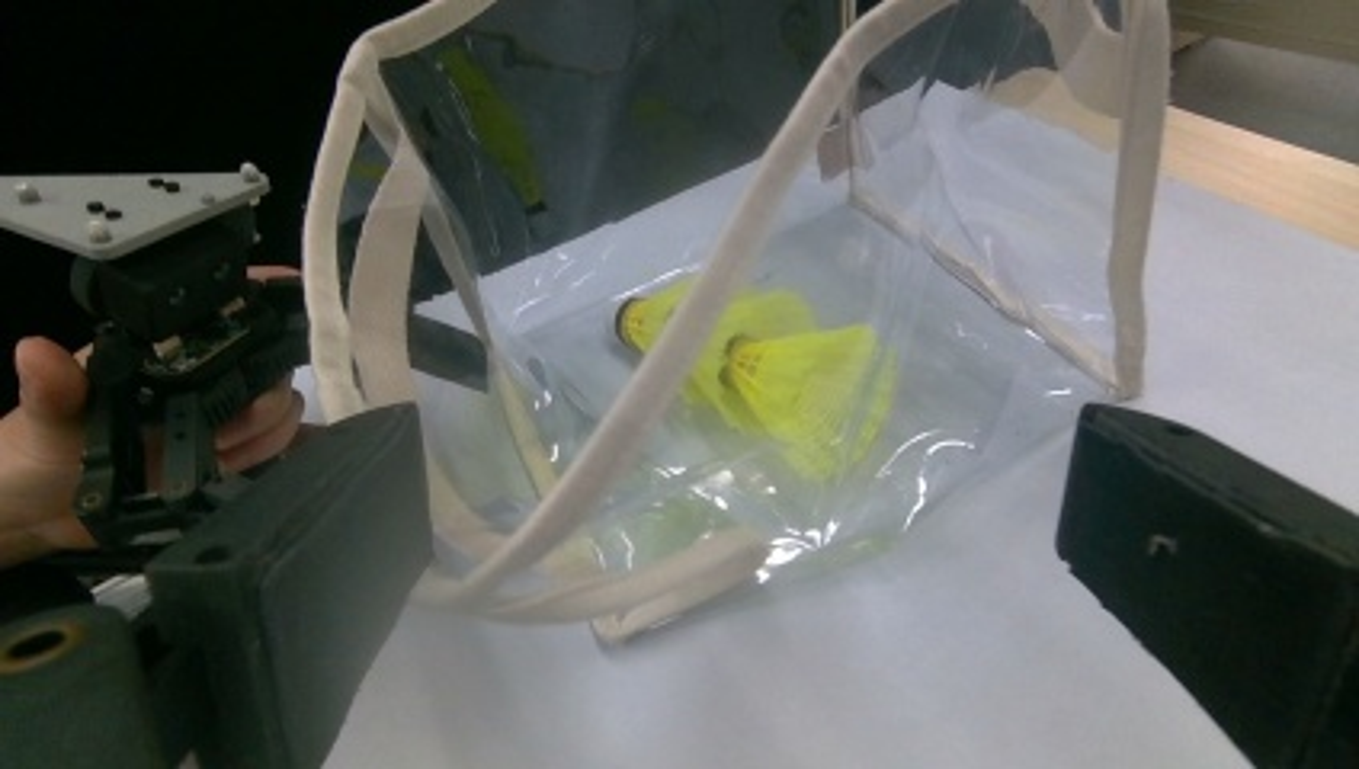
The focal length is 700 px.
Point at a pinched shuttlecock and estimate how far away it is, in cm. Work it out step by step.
Position in the image: (812, 379)
Edges: (783, 337), (868, 445)
Size in the image = sqrt((868 - 783)^2 + (445 - 337)^2) = 137 px
Physical size: about 6.0 cm
Distance = focal length * physical size / size in the image = 700 * 6.0 / 137 = 30.7 cm
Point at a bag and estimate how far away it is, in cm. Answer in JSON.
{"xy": [767, 216], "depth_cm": 15.8}
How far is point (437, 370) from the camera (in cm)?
28.9
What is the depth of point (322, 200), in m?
0.200
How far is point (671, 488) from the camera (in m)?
0.307
